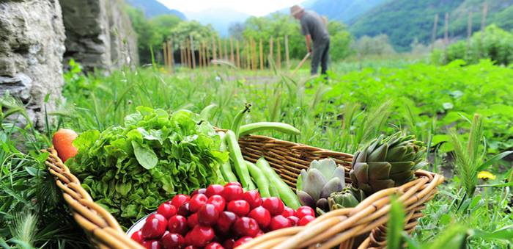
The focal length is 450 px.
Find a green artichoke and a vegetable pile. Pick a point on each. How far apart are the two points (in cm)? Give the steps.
Green artichoke: at (387, 163), depth ≈ 65.7 cm
Vegetable pile: at (147, 161), depth ≈ 70.7 cm
Offset across the image ≈ 36.4 cm
Depth offset = 70.7 - 65.7 = 5.0 cm
Total distance = √(offset across the image² + depth offset²) = √(36.4² + 5.0²) = 36.7 cm
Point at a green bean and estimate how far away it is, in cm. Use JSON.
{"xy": [267, 127], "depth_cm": 95.0}
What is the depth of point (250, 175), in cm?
88.2
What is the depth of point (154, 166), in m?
0.71
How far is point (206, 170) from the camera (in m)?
0.78
